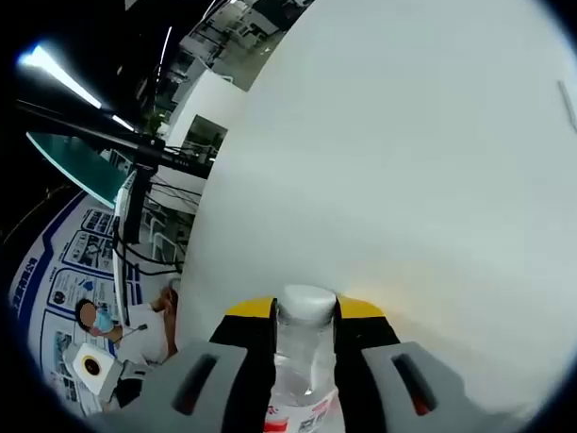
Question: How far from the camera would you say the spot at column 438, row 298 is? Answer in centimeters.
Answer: ~7.9 cm.

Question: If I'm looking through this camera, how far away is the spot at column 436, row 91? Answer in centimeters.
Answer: ~9.2 cm.

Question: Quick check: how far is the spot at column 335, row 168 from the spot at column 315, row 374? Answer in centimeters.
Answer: ~16.4 cm.

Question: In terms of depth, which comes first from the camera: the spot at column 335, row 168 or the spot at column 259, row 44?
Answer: The spot at column 335, row 168.

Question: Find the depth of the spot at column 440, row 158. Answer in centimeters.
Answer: ~9.1 cm.

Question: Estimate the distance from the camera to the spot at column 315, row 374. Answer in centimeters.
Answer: ~11.6 cm.

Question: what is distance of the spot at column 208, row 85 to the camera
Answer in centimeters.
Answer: ~128.5 cm.

